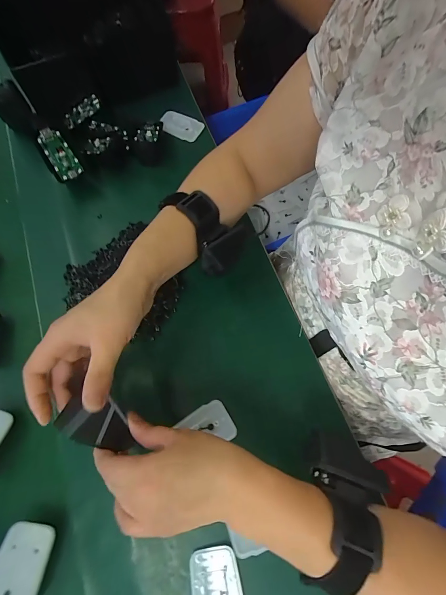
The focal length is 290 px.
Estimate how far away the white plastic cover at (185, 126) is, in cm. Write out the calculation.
Opposite edges: (160, 118), (200, 135)
True span ≈ 6.9 cm
Span in pixels = √((200 − 160)² + (135 − 118)²) = 43 px
Depth = focal length × true span ÷ span in pixels = 290 × 6.9 ÷ 43 = 46.5 cm
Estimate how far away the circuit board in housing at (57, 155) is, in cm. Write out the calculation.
Opposite edges: (40, 129), (74, 179)
True span ≈ 8.0 cm
Span in pixels = √((74 − 40)² + (179 − 129)²) = 60 px
Depth = focal length × true span ÷ span in pixels = 290 × 8.0 ÷ 60 = 38.7 cm
